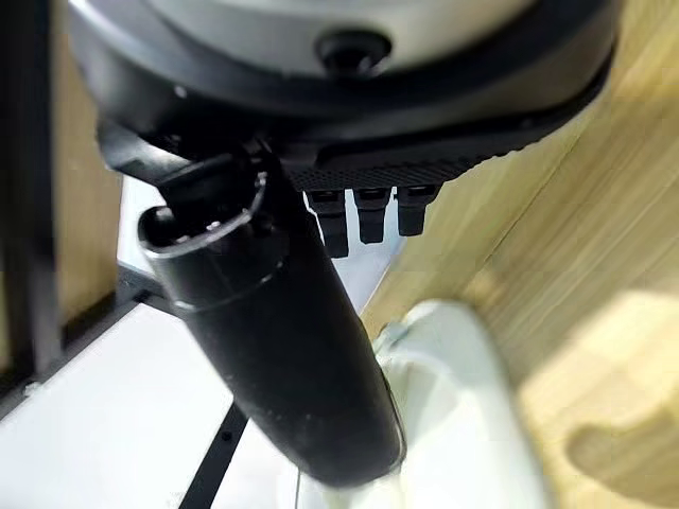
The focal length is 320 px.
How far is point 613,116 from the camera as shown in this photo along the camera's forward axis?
20.7 cm

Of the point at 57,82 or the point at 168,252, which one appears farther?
the point at 57,82

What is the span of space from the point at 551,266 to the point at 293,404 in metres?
0.213

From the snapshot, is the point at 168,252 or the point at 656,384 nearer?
the point at 168,252

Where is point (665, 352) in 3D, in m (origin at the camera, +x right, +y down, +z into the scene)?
(0.134, 0.037, 0.130)

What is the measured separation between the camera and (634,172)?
0.595 feet

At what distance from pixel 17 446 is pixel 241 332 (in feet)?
1.174

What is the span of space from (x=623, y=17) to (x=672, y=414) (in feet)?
0.713

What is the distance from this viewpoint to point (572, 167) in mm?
225

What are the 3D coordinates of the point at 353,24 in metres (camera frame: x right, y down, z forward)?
(0.002, -0.027, 0.037)

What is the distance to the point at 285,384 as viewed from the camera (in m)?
0.069

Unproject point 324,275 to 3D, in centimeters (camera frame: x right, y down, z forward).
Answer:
(-0.3, 0.2, 6.6)

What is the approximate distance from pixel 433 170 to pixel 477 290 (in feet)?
0.789

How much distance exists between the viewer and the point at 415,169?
0.072 metres

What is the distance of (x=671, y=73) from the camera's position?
18.0 centimetres

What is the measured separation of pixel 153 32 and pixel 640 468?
199mm

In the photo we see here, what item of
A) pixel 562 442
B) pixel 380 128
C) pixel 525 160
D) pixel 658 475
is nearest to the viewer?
pixel 380 128

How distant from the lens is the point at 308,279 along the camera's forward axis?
0.062m

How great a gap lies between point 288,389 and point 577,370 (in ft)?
0.559

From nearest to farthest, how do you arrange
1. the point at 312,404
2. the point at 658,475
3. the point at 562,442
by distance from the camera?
the point at 312,404 → the point at 658,475 → the point at 562,442

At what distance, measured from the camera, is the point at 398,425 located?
0.101 meters

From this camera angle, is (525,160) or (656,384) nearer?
(656,384)

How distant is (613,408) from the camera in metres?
0.142
